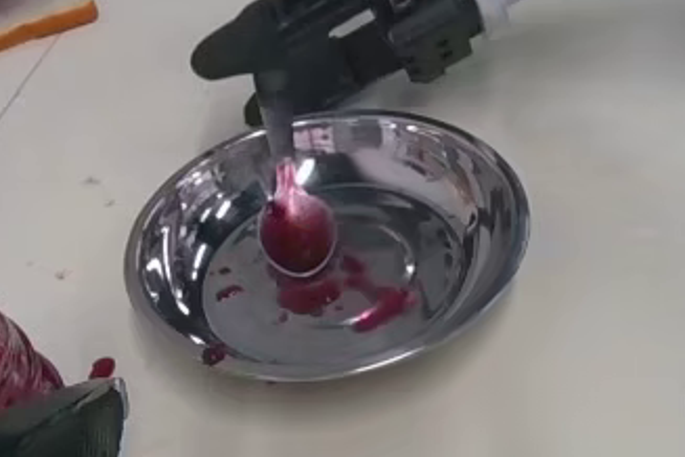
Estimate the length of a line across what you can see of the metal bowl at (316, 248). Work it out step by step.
Physical span ≈ 13.9 cm
Opposite edges: (131, 295), (523, 197)
Span in pixels = √((523 - 131)² + (295 - 197)²) = 404 px
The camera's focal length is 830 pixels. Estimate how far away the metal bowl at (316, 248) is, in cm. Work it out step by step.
Depth = focal length · physical span / span in pixels = 830 · 13.9 / 404 = 28.6 cm
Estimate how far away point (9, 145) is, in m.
0.414
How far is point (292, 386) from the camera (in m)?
0.274
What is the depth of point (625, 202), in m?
0.315
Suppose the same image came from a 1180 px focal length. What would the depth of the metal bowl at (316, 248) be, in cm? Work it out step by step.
Depth = focal length · physical span / span in pixels = 1180 · 13.9 / 404 = 40.6 cm
